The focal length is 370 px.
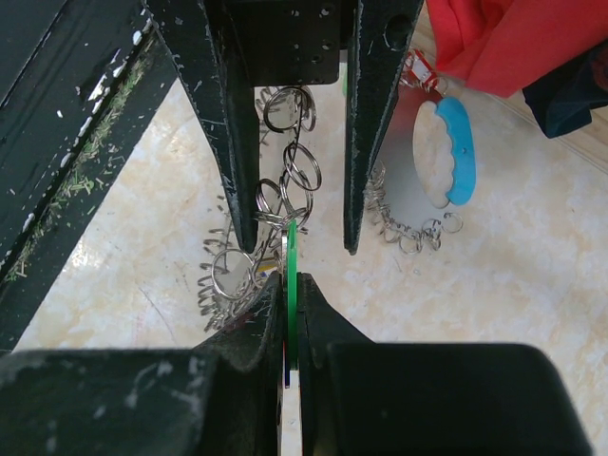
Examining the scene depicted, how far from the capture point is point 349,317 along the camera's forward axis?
1.302 feet

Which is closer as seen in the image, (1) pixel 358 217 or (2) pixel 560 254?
(1) pixel 358 217

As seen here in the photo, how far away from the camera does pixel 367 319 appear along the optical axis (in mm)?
401

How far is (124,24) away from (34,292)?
0.841ft

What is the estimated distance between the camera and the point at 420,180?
0.399m

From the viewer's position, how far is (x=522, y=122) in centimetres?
41.9

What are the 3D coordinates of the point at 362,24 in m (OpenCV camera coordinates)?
(0.017, -0.059, 0.105)

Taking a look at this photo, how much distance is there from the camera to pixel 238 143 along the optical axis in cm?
13.2

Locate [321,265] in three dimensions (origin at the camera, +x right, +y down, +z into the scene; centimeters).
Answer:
(1.8, 3.5, 38.5)

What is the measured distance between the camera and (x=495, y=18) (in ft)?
1.005

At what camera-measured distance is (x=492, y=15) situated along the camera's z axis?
0.312 meters

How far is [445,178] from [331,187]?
13.0 cm

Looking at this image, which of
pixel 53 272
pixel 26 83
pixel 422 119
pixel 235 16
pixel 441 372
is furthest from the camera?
pixel 422 119

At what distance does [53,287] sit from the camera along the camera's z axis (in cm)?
33.4

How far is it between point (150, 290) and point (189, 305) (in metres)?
0.039

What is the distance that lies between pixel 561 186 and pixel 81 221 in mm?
527

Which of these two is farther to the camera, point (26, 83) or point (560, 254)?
point (560, 254)
